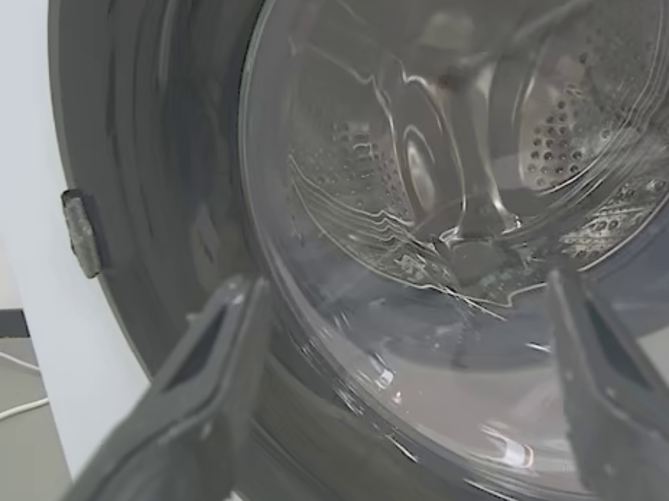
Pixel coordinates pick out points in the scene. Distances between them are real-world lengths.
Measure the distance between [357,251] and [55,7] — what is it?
222mm

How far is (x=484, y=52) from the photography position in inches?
16.54

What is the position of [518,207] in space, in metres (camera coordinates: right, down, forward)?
(0.122, -0.029, 0.465)

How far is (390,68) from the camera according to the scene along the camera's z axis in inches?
16.77

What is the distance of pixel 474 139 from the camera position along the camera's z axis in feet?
1.467

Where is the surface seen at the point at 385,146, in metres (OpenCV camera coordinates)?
(0.032, -0.066, 0.450)

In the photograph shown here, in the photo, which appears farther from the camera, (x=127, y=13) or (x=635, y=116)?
(x=635, y=116)

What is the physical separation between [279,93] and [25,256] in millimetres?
183

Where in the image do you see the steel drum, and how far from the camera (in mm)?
(513, 111), 438 mm

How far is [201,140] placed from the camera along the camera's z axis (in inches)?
15.45

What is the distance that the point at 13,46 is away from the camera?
1.289 ft

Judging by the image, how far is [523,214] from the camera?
46.7 cm

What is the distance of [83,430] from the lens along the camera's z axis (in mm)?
506

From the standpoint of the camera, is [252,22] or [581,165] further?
[581,165]

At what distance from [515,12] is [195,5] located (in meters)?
0.179

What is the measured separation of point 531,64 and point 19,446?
2.755ft

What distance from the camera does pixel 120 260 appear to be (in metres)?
0.408
